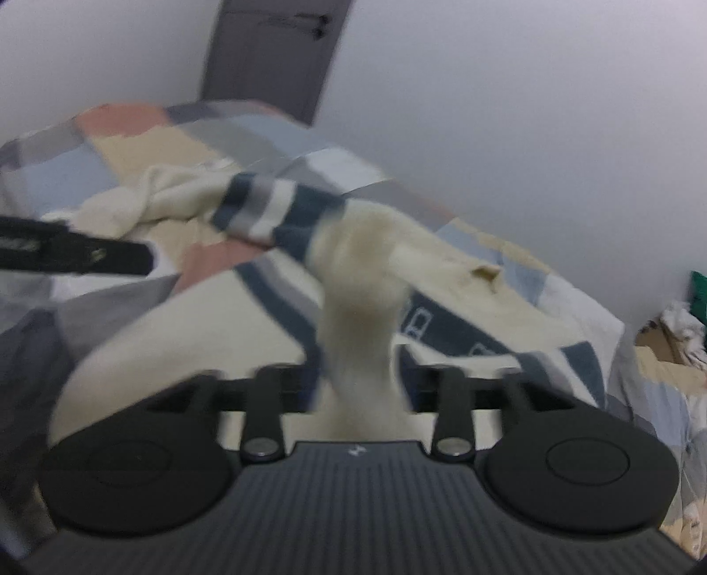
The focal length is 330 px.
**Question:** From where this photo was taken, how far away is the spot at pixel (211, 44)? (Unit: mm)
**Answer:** 1398

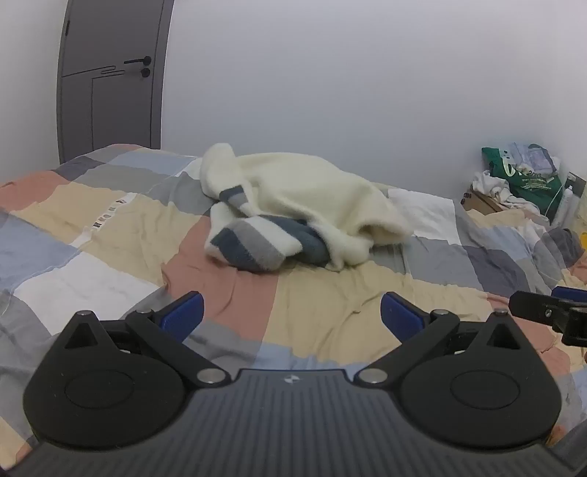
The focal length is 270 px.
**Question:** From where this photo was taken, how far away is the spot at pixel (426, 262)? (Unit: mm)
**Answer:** 523

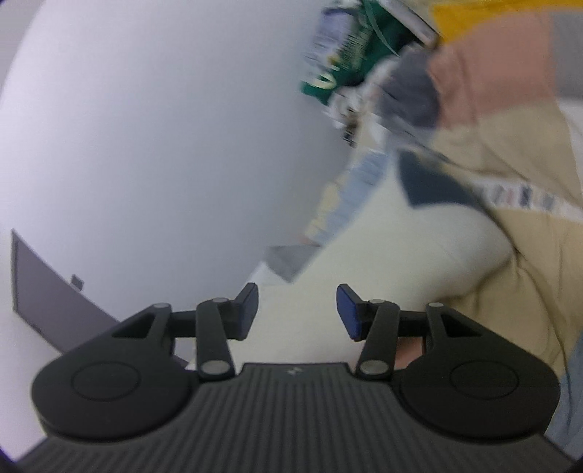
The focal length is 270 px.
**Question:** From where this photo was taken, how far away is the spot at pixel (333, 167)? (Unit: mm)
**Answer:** 1122

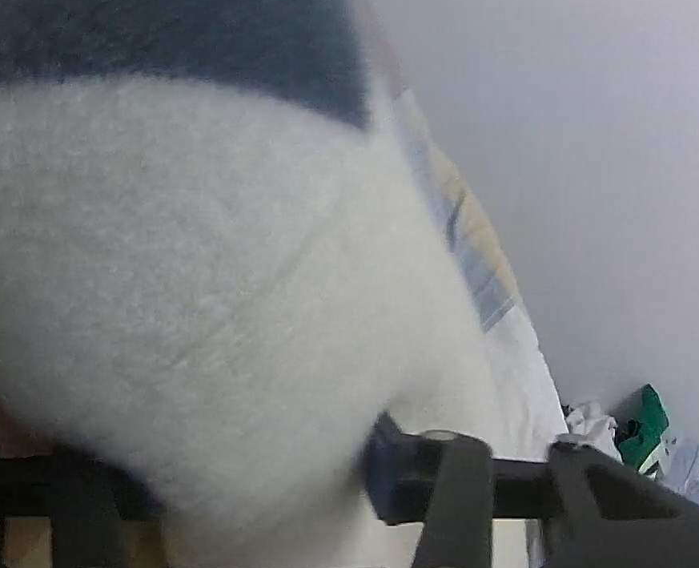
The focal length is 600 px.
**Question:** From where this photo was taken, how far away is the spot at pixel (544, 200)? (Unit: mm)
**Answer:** 1132

